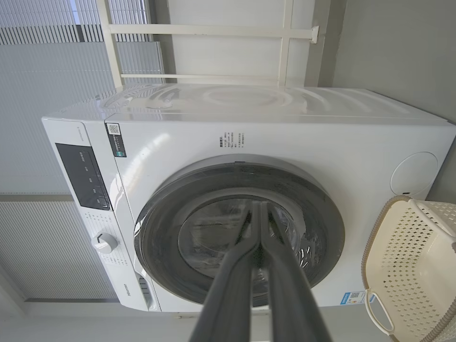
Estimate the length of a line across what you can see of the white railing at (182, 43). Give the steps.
Actual span ≈ 77.5 cm
Opposite edges: (105, 43), (289, 43)
Span in the image = 289 − 105 = 184 px
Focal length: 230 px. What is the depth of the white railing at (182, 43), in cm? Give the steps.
Depth = focal length × actual span / span in the image = 230 × 77.5 / 184 = 96.9 cm
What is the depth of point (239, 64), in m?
1.095
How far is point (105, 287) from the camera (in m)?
1.806
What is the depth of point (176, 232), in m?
0.506
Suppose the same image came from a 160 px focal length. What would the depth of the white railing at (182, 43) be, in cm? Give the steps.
Depth = focal length × actual span / span in the image = 160 × 77.5 / 184 = 67.4 cm
